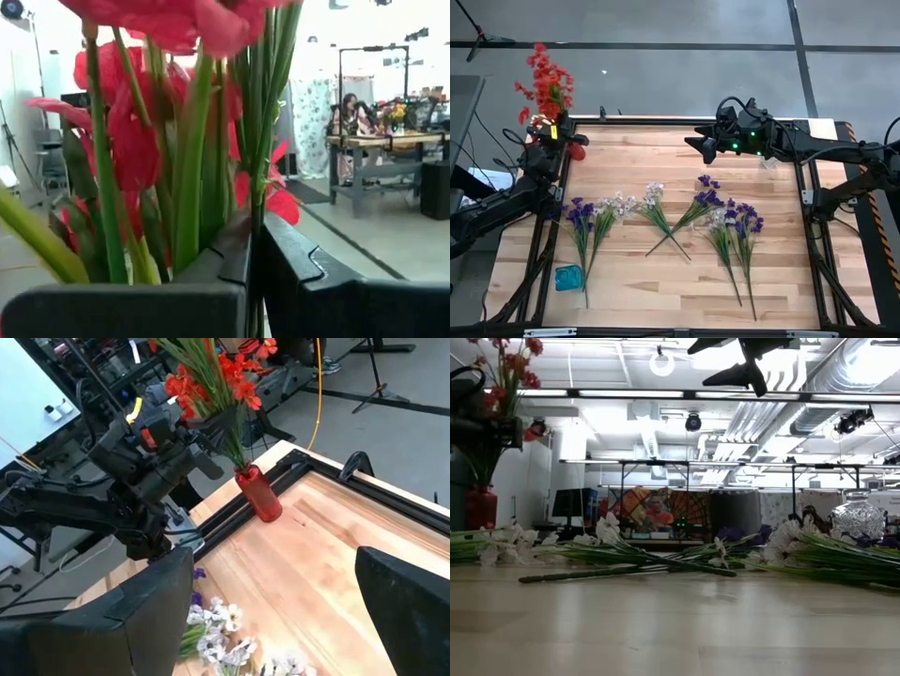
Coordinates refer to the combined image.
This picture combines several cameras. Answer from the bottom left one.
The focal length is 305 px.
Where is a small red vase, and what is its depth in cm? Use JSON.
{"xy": [261, 495], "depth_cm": 55.1}
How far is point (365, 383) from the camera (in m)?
2.631
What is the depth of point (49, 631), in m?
0.039
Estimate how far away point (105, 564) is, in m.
2.426
